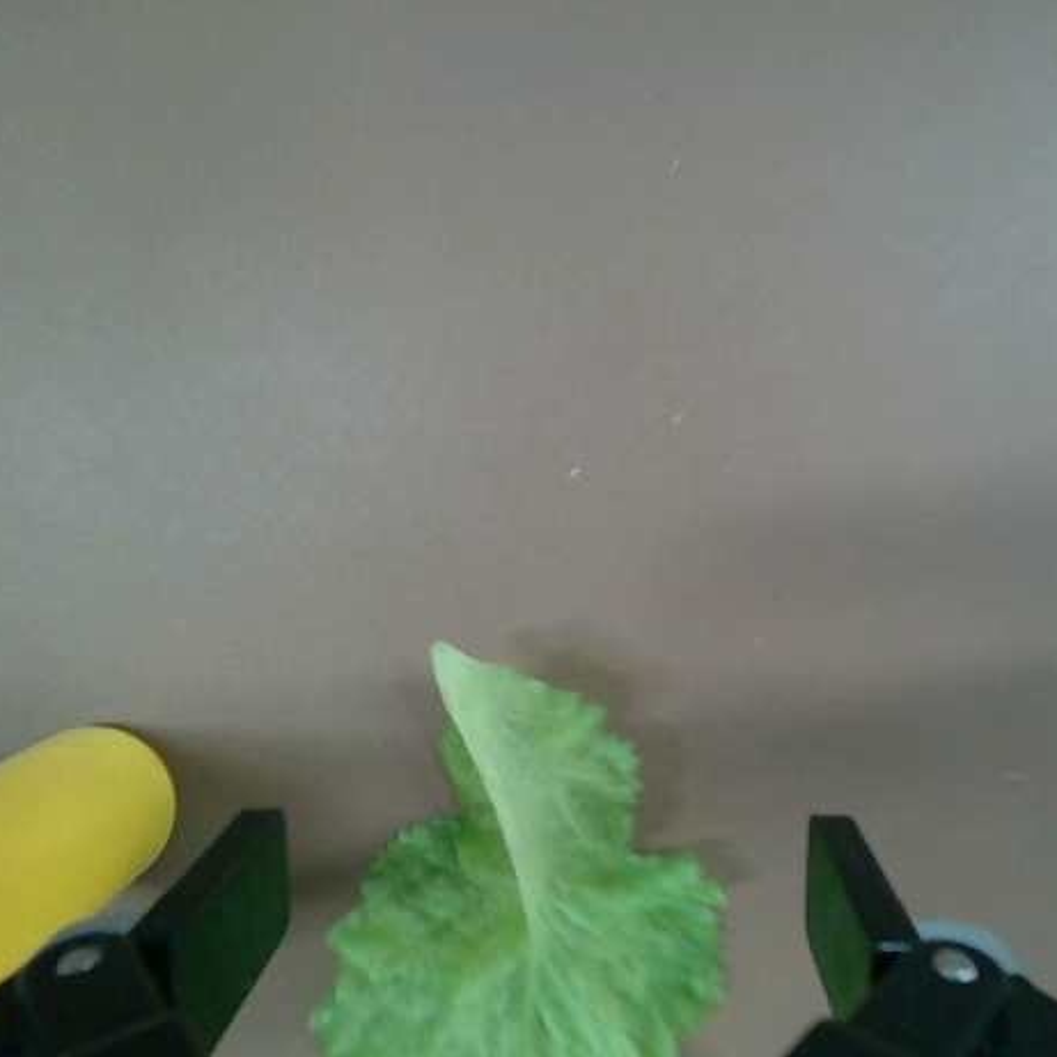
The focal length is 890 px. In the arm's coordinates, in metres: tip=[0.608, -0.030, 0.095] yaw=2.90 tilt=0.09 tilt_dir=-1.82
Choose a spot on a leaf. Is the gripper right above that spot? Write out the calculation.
Leaf: pixel (512, 932)
Where the gripper would land: (569, 733)
Gap right in the image: about -0.018 m
Gap up in the image: about -0.061 m
Image right, in the arm's axes = (cos(yaw), sin(yaw)) = (cos(2.90), sin(2.90)) = (-0.971, 0.239)
Image up, in the arm's axes = (-sin(yaw), cos(yaw)) = (-0.239, -0.971)
Move = gap right * image right + gap up * image up = -0.018 * (-0.971, 0.239) + (-0.061) * (-0.239, -0.971) = (0.032, 0.055) m
New position = tip + move = (0.608, -0.030) + (0.032, 0.055) = (0.640, 0.025) m
Length of the move = sqrt(0.032^2 + 0.055^2) = 0.064 m
Lined up (within 0.02 m)? 0.064 >= 0.02, so no
